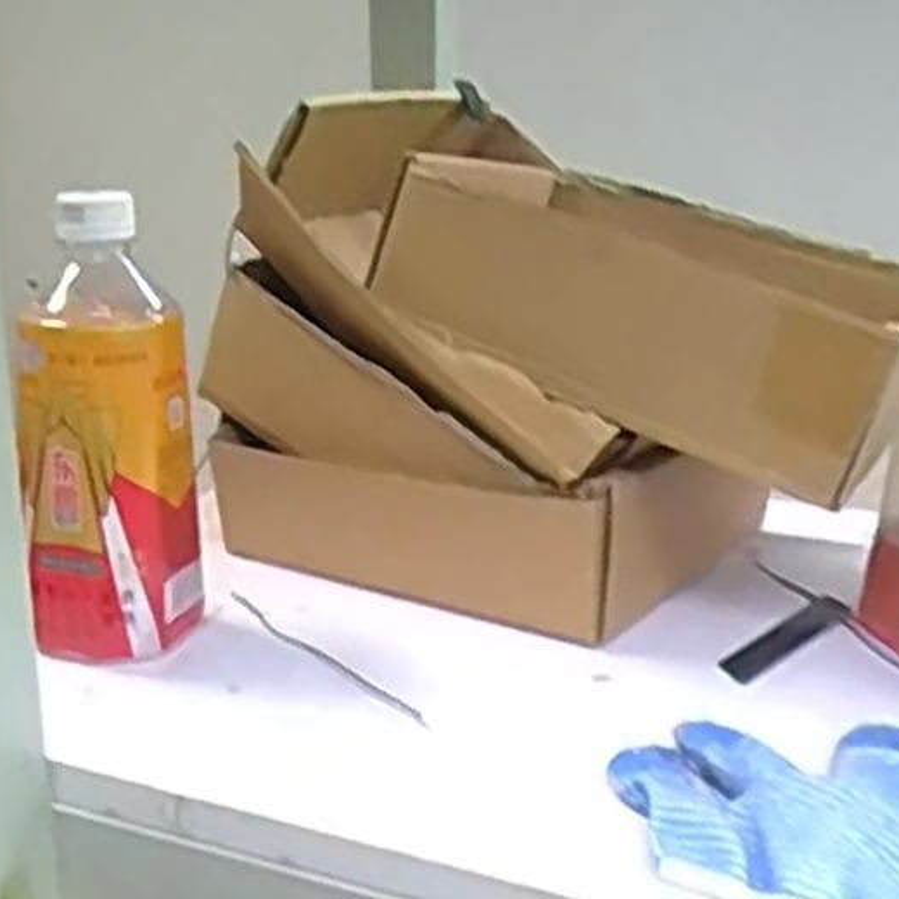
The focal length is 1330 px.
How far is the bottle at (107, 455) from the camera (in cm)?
52.4
